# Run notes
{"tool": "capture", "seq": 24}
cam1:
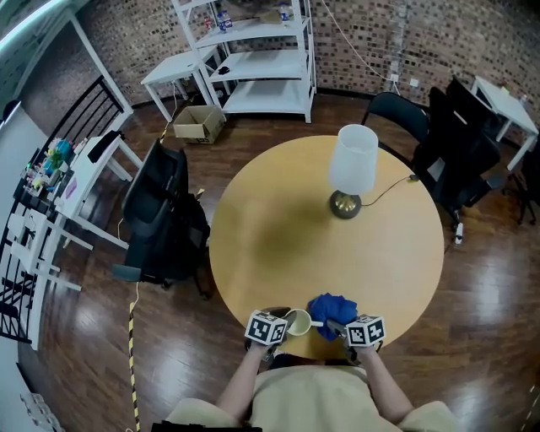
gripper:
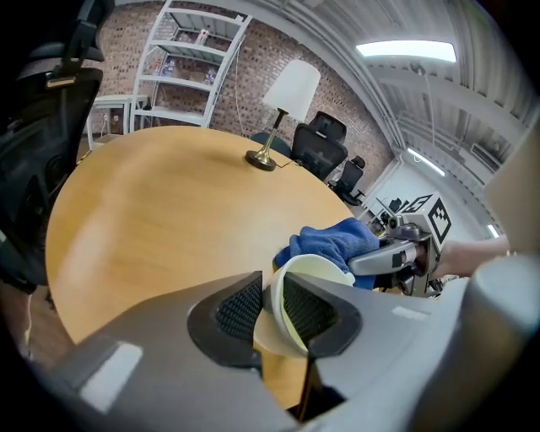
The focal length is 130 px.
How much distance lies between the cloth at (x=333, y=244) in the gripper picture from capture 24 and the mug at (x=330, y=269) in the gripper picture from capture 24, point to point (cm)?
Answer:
Approximately 3.9 cm.
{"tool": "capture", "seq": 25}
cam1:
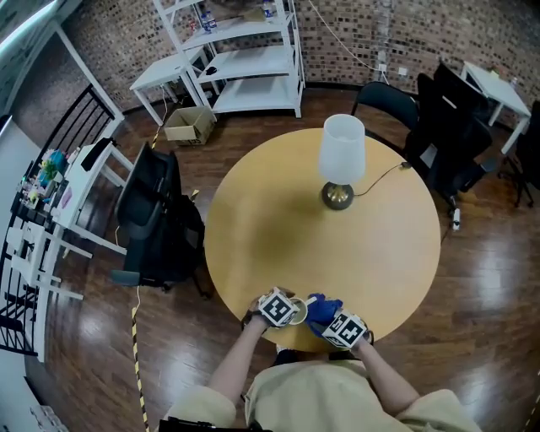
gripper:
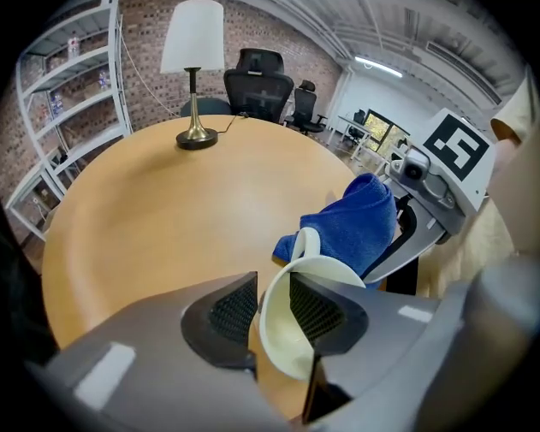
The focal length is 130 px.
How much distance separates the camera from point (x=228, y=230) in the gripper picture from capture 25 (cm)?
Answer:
Roughly 19.2 cm from the viewpoint.
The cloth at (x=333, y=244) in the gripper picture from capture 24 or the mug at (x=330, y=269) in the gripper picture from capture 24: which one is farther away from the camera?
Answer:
The cloth, I'd say.
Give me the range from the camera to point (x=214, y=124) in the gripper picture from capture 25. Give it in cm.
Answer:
About 45.8 cm.
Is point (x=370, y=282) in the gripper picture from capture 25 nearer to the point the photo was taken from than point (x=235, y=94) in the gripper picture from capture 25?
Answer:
Yes
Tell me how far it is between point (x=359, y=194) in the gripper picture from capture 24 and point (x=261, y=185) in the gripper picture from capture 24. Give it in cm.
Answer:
Best guess: 297.5 cm.
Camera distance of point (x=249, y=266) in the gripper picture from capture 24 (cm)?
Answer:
Estimated at 17.5 cm.
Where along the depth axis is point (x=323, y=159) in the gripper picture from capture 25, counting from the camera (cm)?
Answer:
Maybe 41.7 cm.
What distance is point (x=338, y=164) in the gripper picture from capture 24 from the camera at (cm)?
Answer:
Estimated at 94.2 cm.
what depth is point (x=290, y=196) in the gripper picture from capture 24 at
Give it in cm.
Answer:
That's 39.2 cm.
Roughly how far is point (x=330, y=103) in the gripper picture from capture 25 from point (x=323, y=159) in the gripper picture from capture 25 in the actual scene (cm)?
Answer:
Estimated: 482.7 cm.
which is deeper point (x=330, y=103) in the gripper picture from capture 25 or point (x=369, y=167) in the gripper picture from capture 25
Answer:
Looks like point (x=330, y=103) in the gripper picture from capture 25.
